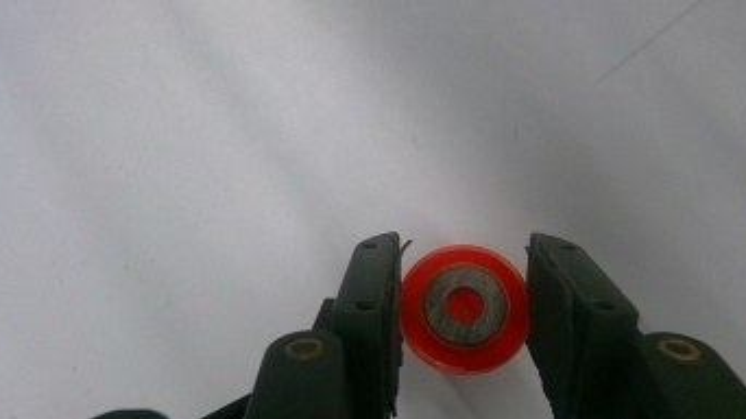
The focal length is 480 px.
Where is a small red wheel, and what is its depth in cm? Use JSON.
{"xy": [463, 293], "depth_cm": 8.8}
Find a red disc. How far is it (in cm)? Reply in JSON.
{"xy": [454, 358], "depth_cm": 8.8}
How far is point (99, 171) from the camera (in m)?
0.144
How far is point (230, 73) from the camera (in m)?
0.147
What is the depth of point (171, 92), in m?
0.147
